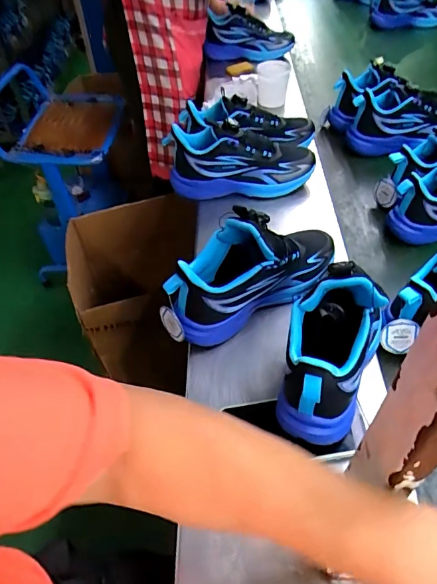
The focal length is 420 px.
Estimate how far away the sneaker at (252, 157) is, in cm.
77.4
